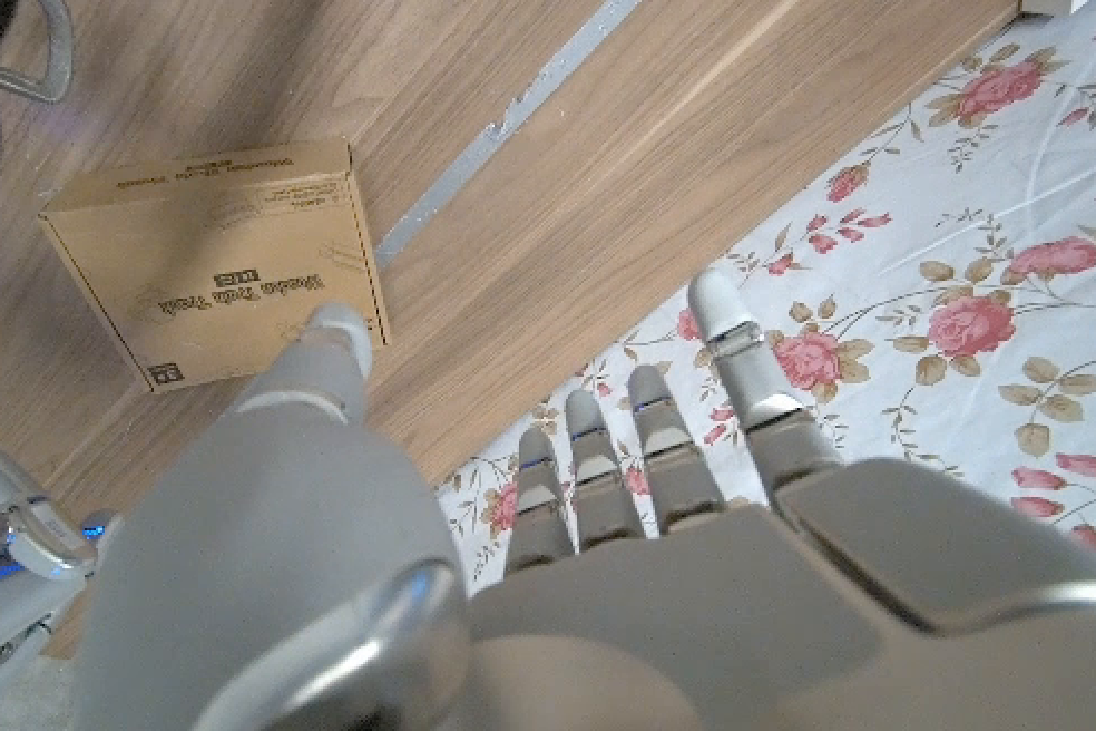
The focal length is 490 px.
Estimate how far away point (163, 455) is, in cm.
52.8
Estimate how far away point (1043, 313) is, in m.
0.335
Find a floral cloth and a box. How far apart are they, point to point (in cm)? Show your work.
Floral cloth: pixel (974, 279), depth ≈ 37.5 cm
Box: pixel (212, 244), depth ≈ 35.2 cm
Difference across the image ≈ 56.5 cm
Depth difference = 37.5 − 35.2 = 2.3 cm
Straight-line distance = √(difference across the image² + depth difference²) = √(56.5² + 2.3²) = 56.5 cm
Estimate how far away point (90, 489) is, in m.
0.531
